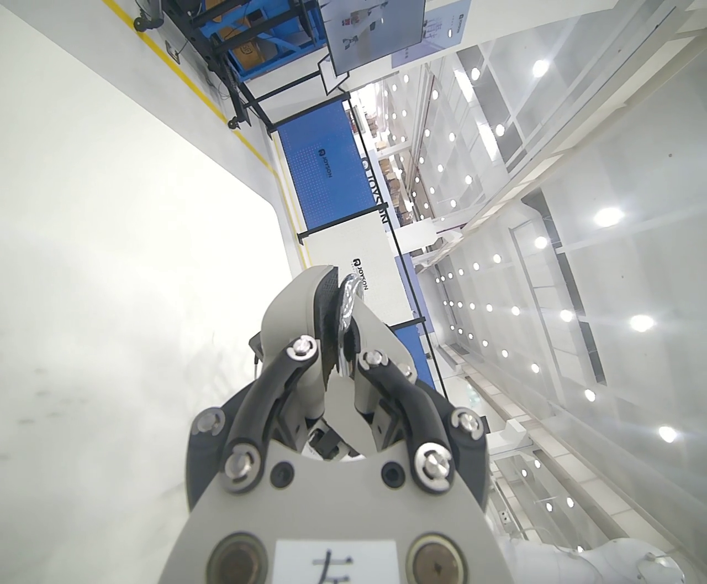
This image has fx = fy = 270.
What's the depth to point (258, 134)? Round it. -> 2.9 m.
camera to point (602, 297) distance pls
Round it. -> 3.4 m.
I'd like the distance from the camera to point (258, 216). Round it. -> 0.6 m.
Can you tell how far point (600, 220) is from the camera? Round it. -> 3.2 m.
